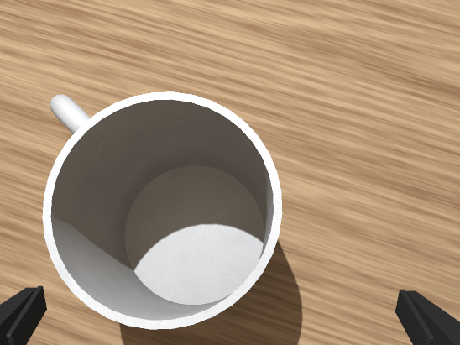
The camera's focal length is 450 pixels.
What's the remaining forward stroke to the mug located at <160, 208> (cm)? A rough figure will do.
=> About 12 cm.
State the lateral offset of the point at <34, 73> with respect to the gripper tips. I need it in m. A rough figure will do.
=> Left: 0.12 m.
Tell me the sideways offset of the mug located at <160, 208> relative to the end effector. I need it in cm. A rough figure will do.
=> Left: 4 cm.
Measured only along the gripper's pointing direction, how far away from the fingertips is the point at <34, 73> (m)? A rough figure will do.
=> About 0.17 m.
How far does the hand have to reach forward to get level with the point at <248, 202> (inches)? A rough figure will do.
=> About 5 in.
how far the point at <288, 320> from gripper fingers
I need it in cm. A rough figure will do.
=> About 12 cm.
